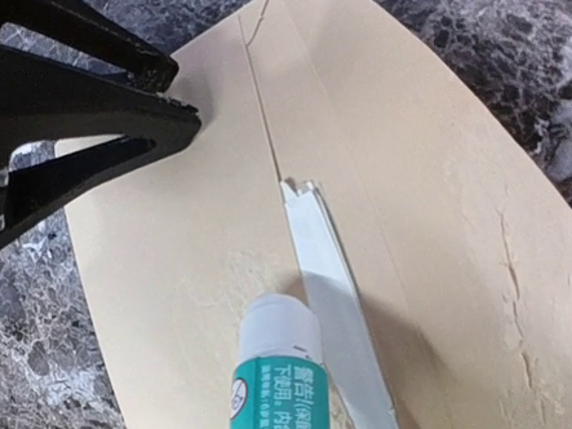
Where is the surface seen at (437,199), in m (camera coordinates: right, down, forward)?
(0.038, -0.004, 0.108)

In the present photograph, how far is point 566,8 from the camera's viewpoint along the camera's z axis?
9.7 centimetres

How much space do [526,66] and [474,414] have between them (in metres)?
0.092

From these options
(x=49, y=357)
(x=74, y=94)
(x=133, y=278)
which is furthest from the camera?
(x=49, y=357)

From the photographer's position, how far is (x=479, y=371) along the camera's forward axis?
10.0 cm

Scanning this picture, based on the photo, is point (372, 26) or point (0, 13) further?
point (372, 26)

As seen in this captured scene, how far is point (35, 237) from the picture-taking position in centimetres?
17.2

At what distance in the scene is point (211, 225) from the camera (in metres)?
0.134

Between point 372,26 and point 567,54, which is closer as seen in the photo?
point 567,54

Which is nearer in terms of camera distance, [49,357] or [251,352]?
[251,352]

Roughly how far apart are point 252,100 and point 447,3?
6.5 cm

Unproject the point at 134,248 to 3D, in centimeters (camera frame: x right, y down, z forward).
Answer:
(-5.2, 1.1, 14.5)

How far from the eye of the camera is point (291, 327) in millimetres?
101

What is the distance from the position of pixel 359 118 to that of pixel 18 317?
0.171 meters

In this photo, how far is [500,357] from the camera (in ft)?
0.323

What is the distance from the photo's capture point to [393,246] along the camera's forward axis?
0.366ft

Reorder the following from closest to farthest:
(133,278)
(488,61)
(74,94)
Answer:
(74,94)
(488,61)
(133,278)

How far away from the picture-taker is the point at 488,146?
0.105 metres

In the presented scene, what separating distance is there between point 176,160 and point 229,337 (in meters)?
0.059

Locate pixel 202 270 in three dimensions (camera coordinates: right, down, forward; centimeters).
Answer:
(-2.6, 1.7, 13.4)

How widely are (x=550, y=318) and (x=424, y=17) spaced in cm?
8.7

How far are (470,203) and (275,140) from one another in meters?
0.057

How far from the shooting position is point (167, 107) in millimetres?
116
